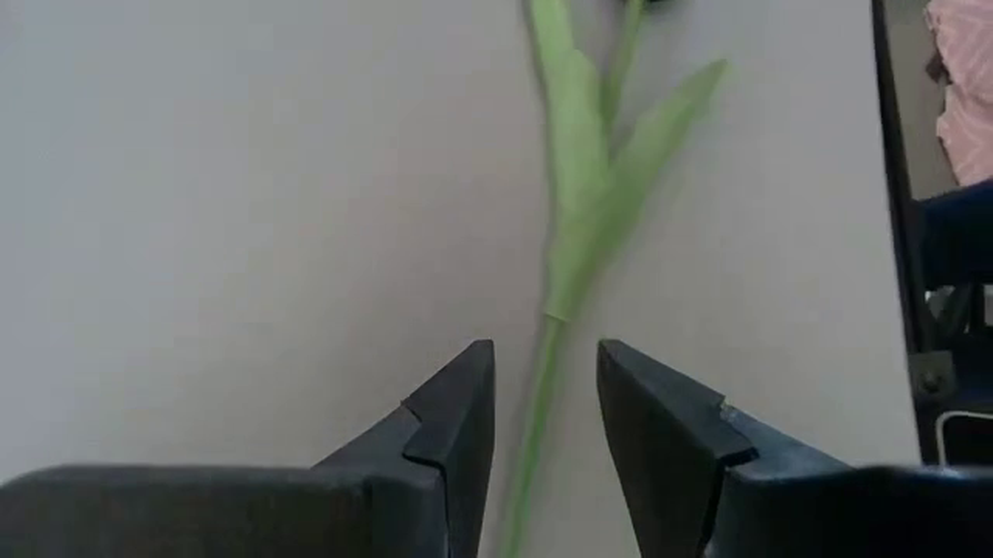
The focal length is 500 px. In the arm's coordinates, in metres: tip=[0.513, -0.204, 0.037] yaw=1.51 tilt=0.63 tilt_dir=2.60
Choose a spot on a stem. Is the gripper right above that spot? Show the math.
Stem: at (532, 419)
Where the gripper would land: (503, 374)
Gap right in the picture ≈ 0.009 m
Gap up in the picture ≈ -0.011 m
Picture right, in the arm's axes = (cos(yaw), sin(yaw)) = (cos(1.51), sin(1.51)) = (0.061, 0.998)
Picture up, in the arm's axes = (-sin(yaw), cos(yaw)) = (-0.998, 0.061)
Move = gap right × picture right + gap up × picture up = 0.009 × (0.061, 0.998) + (-0.011) × (-0.998, 0.061) = (0.012, 0.008) m
Target = tip + move = (0.513, -0.204) + (0.012, 0.008) = (0.525, -0.196) m
Length of the move = √(0.012² + 0.008²) = 0.014 m
Lined up (within 0.02 m)? 0.014 < 0.02, so yes
